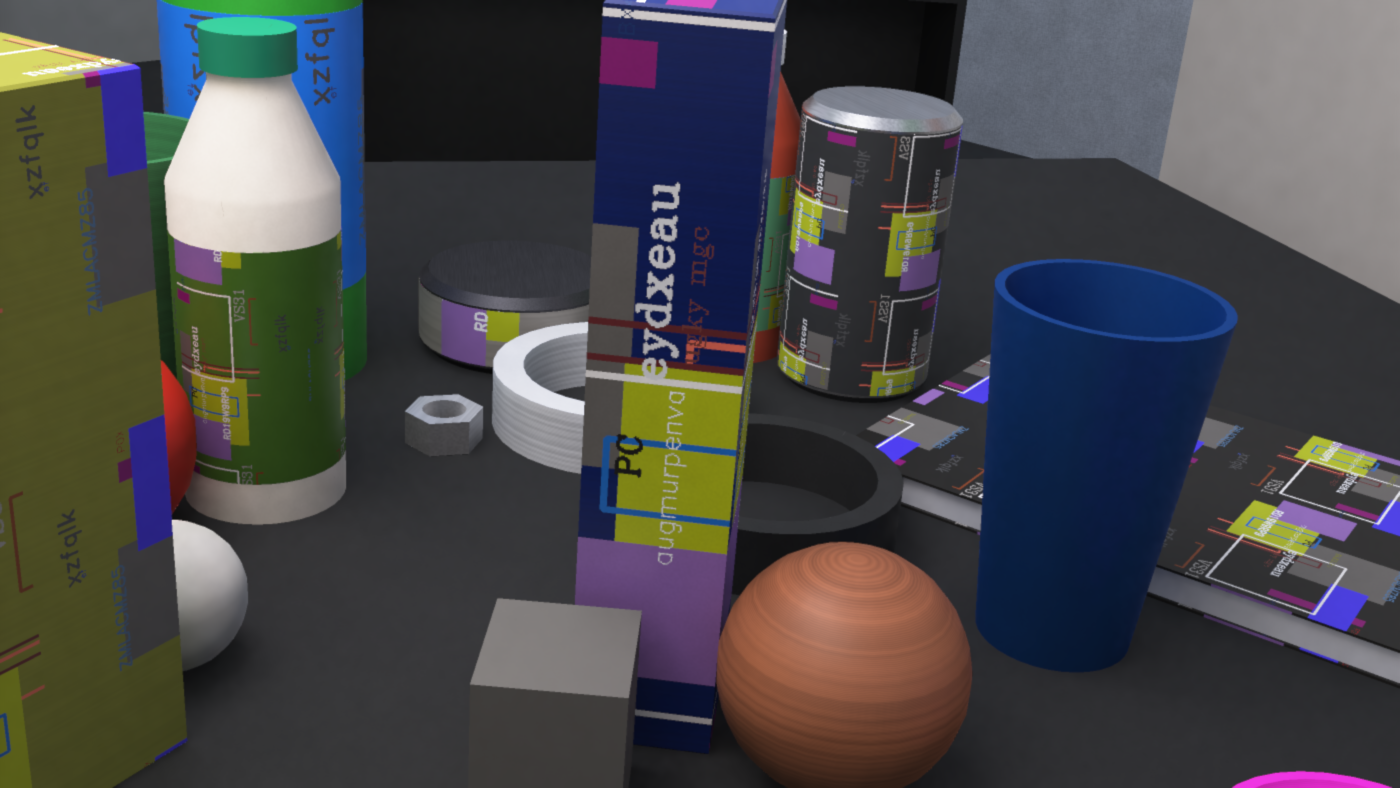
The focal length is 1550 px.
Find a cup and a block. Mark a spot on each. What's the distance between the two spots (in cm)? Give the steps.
Cup: at (1087, 450), depth ≈ 43.9 cm
Block: at (554, 697), depth ≈ 36.3 cm
Difference across the image ≈ 15.4 cm
Depth difference = 43.9 − 36.3 = 7.6 cm
Total distance = √(difference across the image² + depth difference²) = √(15.4² + 7.6²) = 17.2 cm
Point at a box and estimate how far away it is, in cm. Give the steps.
Pixel: (674, 333)
Edges: (586, 362), (751, 377)
Span in the image = √((751 − 586)² + (377 − 362)²) = 166 px
Physical span ≈ 4.1 cm
Depth = focal length × physical span / span in the image = 1550 × 4.1 / 166 = 38.3 cm
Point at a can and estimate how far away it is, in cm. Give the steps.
Pixel: (867, 241)
Edges: (842, 400), (886, 88)
Span in the image = √((886 − 842)² + (400 − 88)²) = 315 px
Physical span ≈ 13.2 cm
Depth = focal length × physical span / span in the image = 1550 × 13.2 / 315 = 65.0 cm
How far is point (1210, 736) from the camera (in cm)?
44.9
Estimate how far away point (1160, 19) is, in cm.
334.8
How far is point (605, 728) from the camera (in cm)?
36.6
